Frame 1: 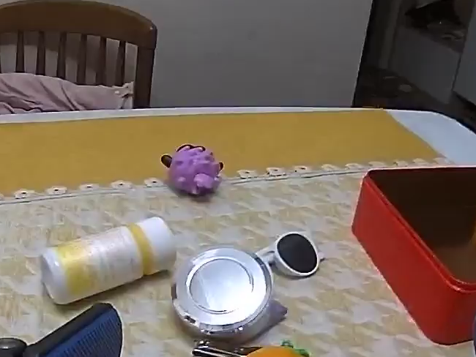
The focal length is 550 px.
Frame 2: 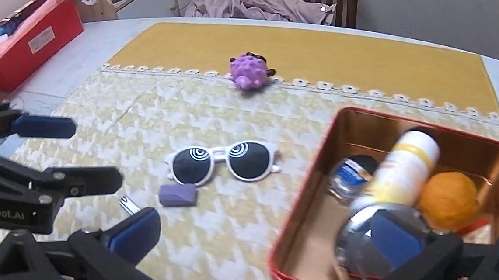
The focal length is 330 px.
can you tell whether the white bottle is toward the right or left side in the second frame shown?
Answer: right
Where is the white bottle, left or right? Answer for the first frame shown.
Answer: left
